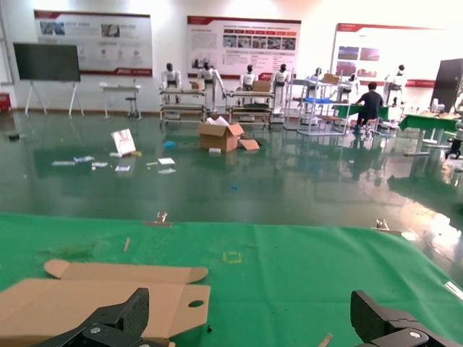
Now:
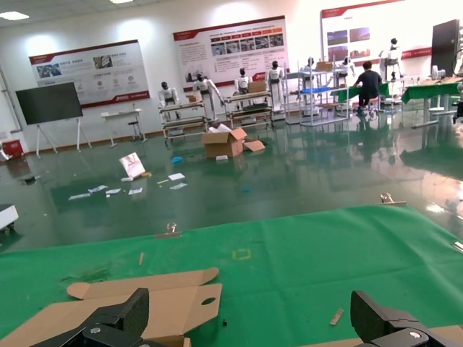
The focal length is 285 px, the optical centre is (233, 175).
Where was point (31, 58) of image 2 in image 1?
[35, 12]
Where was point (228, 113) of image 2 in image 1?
[229, 107]
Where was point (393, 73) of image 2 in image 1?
[395, 98]
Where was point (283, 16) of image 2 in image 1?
[300, 22]
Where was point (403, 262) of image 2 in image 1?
[395, 293]
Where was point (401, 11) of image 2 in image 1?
[414, 39]
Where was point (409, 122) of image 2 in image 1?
[401, 149]
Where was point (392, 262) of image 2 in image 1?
[384, 291]
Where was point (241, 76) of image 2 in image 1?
[248, 72]
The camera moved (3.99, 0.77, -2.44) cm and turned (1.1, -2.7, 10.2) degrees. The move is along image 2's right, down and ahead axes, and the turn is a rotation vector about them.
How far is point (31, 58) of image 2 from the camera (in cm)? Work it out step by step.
Match in image 1: (35, 12)
Lens distortion: small
Without the rotation = (35, 12) rotated by (-1.1, 2.7, -10.2) degrees = (32, 59)
Shift in x = 32 − 31 = 1 px, too small to triangulate
Depth by eye ≈ 582.8 cm
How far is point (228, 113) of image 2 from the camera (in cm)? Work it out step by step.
Match in image 1: (229, 107)
Lens distortion: small
Without the rotation = (229, 107) rotated by (-1.1, 2.7, -10.2) degrees = (231, 113)
Shift in x = 231 − 228 = 3 px, too small to triangulate
Depth by eye ≈ 664.8 cm
